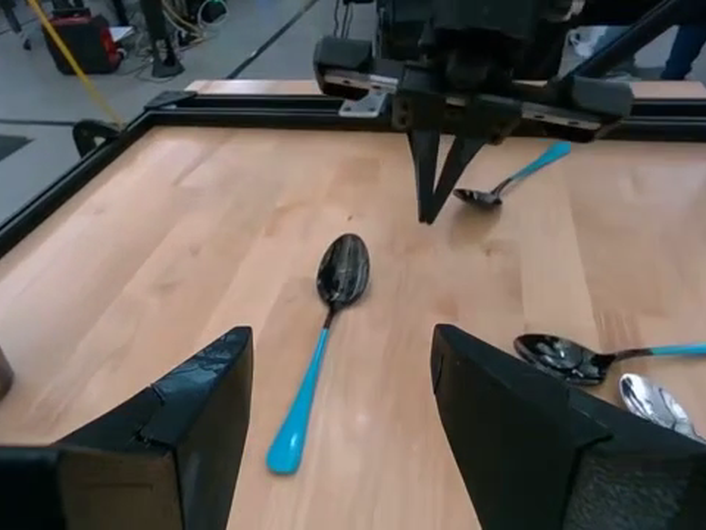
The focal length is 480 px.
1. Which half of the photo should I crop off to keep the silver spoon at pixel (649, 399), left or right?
left
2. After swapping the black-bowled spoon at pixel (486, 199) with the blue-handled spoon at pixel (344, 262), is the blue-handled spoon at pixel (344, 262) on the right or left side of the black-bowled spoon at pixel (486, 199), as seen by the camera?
right
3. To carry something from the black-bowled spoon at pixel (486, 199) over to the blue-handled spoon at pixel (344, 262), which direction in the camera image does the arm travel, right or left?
left
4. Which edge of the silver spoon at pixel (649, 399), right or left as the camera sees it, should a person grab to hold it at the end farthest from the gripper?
right
